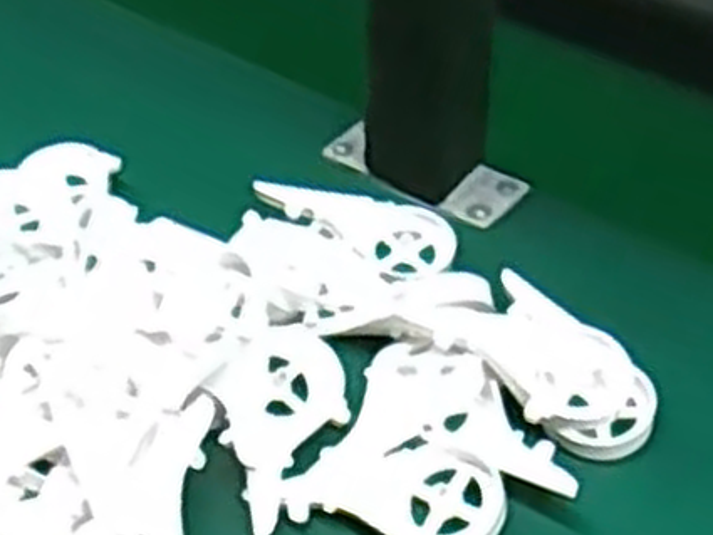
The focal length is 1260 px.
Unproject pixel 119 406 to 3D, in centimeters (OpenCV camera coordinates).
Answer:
(-8.9, 5.2, 47.1)

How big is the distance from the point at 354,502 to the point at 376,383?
0.180 feet

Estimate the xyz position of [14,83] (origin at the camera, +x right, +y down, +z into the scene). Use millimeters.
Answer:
(-191, -103, 707)

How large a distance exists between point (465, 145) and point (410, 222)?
59mm

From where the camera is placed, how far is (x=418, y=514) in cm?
46.8

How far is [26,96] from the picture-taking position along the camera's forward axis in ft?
2.300

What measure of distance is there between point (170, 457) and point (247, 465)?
30 mm

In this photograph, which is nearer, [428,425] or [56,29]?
[428,425]

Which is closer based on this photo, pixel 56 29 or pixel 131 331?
pixel 131 331

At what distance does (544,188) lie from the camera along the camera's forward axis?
62.3 centimetres

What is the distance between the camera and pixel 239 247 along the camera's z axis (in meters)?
0.553

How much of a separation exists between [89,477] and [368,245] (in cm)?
18.1

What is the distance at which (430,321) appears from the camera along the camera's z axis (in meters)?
0.500

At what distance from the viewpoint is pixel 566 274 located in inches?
22.57

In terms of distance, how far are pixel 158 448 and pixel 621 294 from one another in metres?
0.229

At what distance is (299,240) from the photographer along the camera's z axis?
0.566 meters

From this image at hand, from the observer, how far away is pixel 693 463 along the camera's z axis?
1.606 ft

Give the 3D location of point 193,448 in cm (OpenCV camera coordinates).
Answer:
(-6.0, 6.7, 46.2)

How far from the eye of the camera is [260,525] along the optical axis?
0.453m

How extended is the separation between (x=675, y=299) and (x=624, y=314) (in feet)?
0.111
